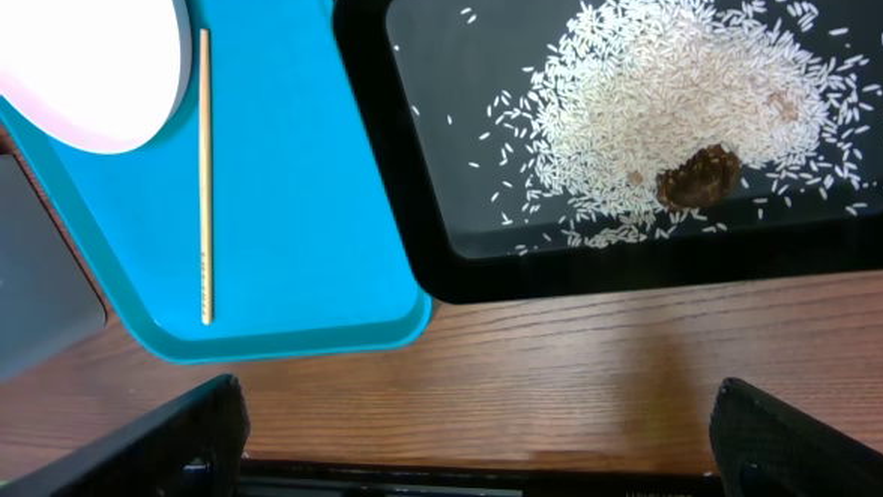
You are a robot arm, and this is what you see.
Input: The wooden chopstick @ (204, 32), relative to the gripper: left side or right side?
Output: That's left.
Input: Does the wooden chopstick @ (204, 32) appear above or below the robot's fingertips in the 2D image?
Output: The wooden chopstick @ (204, 32) appears above the robot's fingertips in the 2D image.
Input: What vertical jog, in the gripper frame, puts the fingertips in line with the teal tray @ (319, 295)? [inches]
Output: Move the gripper 5.2 inches down.
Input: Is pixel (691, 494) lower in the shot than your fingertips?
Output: Yes.
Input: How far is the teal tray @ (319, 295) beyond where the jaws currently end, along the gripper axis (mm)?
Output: Still 242 millimetres.
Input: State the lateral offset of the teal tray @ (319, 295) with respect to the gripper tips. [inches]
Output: Should be 4.8 inches left.
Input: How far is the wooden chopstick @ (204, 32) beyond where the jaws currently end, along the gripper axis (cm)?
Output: 25.4 centimetres ahead.
